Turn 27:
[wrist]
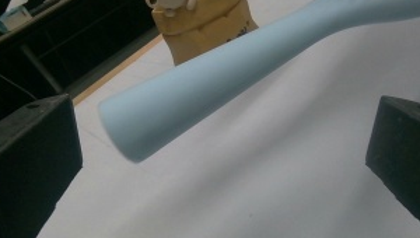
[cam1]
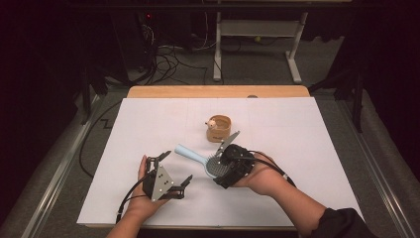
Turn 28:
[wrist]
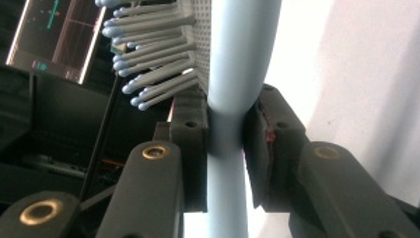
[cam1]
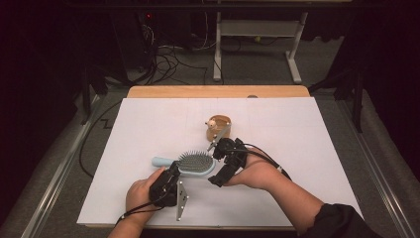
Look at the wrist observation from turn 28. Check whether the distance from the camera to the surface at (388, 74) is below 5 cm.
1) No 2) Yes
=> 1
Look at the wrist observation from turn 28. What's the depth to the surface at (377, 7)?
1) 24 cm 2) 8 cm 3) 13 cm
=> 3
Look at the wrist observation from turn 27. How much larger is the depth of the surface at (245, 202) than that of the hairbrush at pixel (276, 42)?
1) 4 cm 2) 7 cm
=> 1
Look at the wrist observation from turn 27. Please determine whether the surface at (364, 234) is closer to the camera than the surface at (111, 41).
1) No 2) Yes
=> 2
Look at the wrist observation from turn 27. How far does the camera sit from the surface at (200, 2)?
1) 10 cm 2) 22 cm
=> 2
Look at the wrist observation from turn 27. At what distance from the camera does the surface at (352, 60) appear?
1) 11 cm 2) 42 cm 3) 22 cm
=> 3
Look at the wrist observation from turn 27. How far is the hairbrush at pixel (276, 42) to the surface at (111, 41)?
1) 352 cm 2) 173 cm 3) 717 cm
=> 2
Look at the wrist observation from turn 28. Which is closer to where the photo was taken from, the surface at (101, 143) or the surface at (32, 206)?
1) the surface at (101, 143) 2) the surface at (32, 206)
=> 2
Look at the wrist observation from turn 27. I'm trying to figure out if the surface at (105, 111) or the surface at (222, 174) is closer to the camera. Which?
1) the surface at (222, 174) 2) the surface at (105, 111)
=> 2
